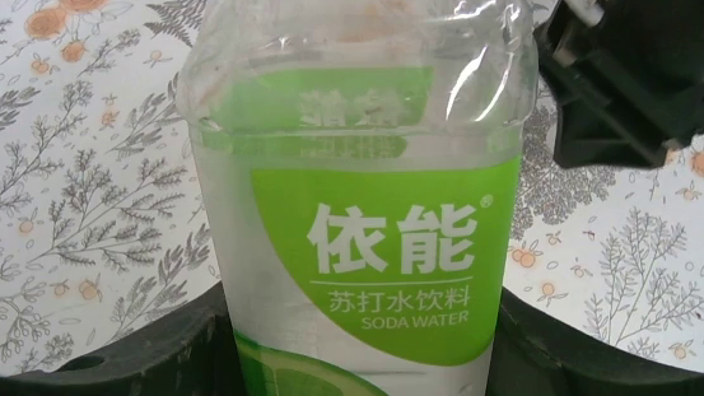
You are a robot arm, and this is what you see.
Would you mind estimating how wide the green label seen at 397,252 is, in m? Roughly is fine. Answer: 0.04m
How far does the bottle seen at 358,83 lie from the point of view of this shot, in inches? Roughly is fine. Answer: 3in
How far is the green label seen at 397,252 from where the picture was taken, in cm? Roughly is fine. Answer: 8cm
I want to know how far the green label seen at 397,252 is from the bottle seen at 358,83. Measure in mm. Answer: 26mm
